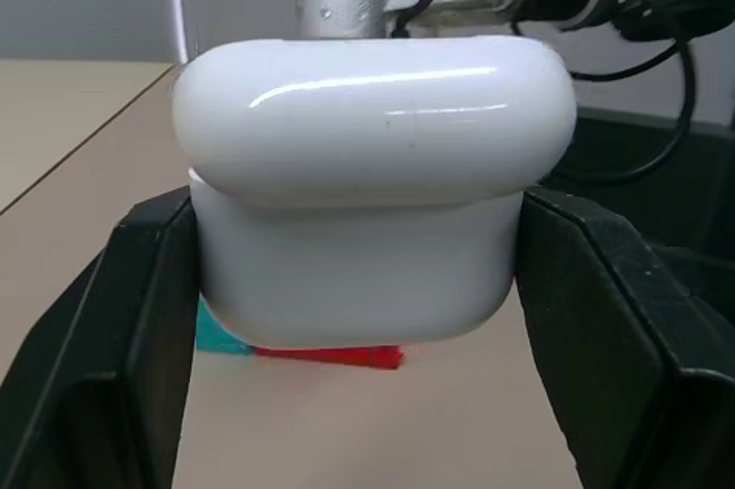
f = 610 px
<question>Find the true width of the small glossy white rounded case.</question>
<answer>0.045 m</answer>
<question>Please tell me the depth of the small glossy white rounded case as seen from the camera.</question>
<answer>0.075 m</answer>
